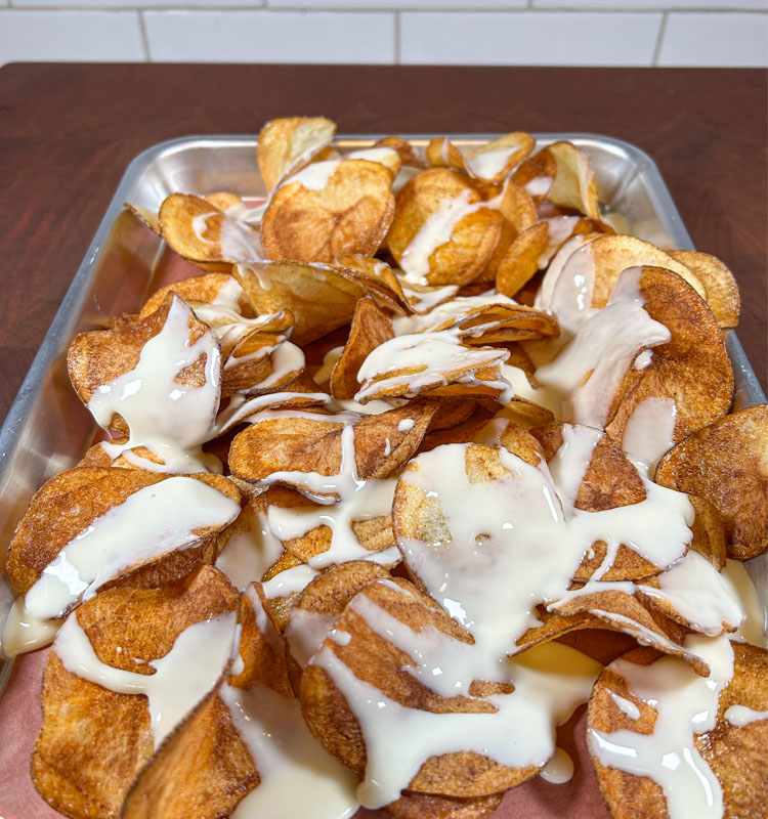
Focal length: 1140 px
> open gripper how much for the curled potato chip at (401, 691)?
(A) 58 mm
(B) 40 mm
(A) 58 mm
